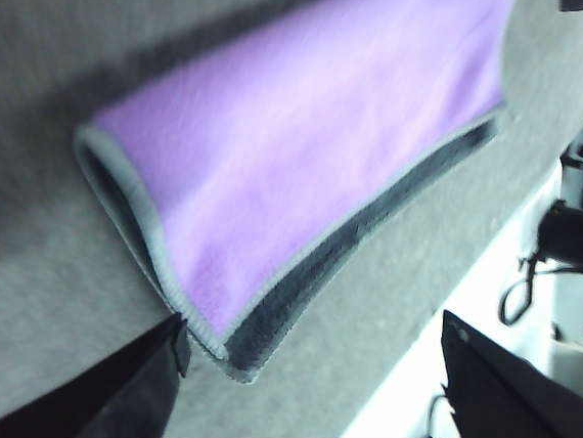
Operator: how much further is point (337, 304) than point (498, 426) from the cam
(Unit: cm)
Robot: About 18.0 centimetres
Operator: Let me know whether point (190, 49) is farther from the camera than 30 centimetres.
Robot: No
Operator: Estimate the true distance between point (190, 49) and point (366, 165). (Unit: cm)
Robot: About 10.6 centimetres
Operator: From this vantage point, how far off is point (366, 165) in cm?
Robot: About 23.1 centimetres
